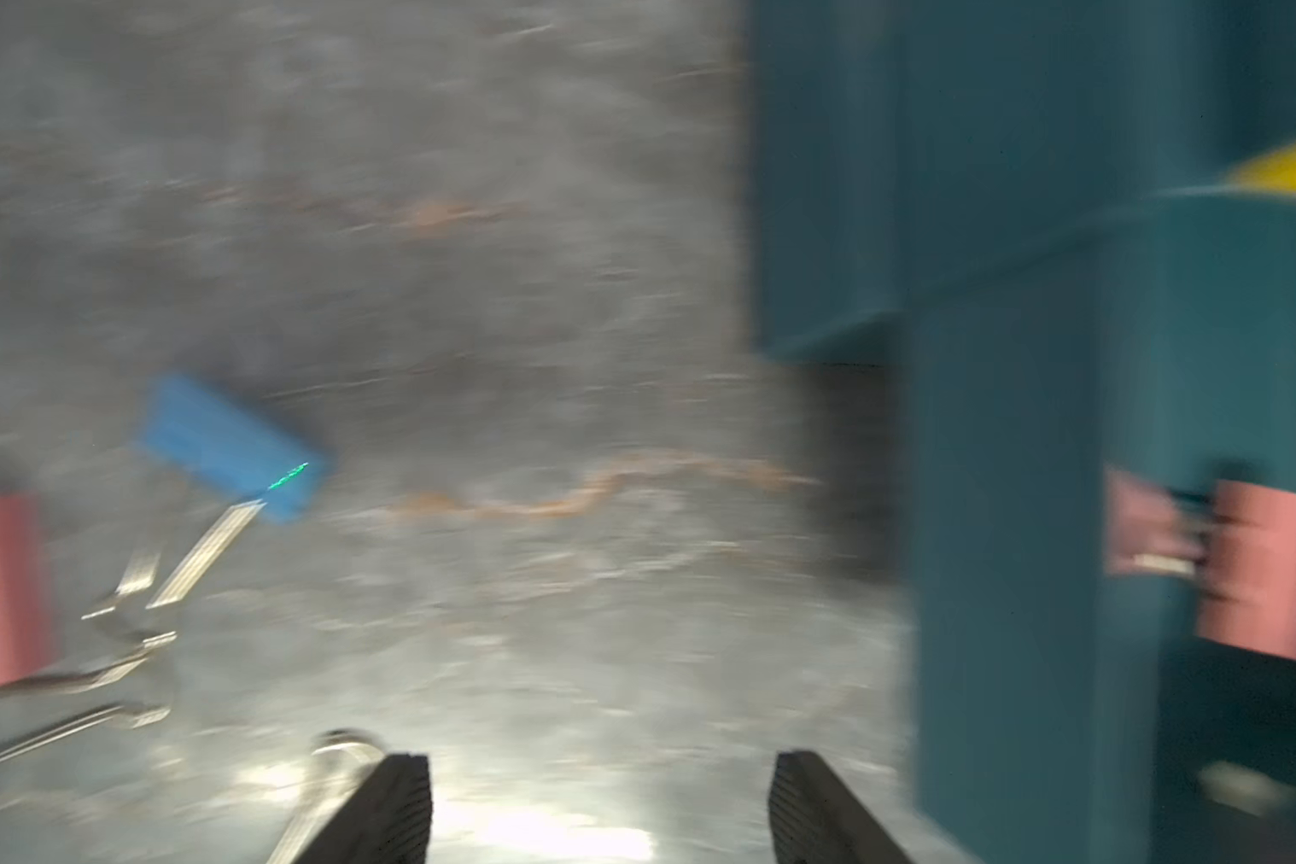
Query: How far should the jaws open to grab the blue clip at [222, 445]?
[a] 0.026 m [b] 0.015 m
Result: [a]
